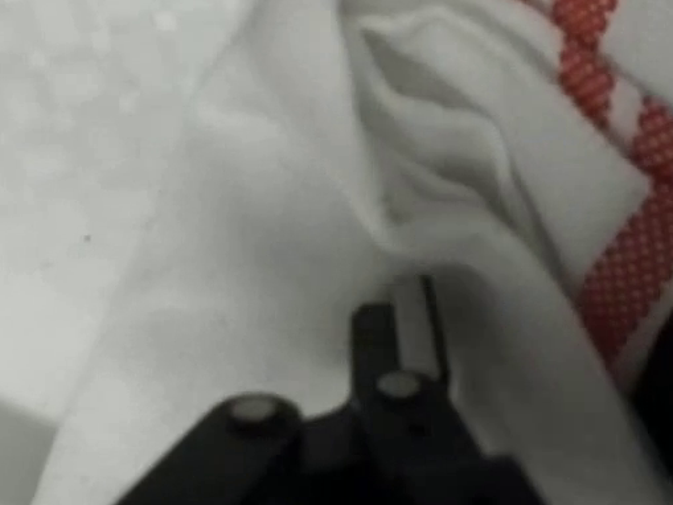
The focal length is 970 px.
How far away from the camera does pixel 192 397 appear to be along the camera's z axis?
16.8cm

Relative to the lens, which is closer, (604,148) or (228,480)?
(228,480)

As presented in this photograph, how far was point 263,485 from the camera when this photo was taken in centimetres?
11.1

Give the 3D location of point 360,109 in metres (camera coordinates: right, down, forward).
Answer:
(0.004, -0.023, 0.155)

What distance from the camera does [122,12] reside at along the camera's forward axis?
0.170 m

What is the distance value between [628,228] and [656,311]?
0.014 m

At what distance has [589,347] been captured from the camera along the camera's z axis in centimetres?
15.2

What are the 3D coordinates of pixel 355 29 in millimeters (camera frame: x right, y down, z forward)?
(3, -36, 156)

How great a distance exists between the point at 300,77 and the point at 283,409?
0.056 meters

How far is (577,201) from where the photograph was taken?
0.156 meters

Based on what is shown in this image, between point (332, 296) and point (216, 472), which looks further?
point (332, 296)

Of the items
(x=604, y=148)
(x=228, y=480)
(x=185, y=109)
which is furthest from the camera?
(x=185, y=109)

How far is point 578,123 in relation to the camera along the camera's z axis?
155 mm

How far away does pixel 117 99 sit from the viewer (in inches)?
6.92

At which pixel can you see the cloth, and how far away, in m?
(245,193), 0.163 m

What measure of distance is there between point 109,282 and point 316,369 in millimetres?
51

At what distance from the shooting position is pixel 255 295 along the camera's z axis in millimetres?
165
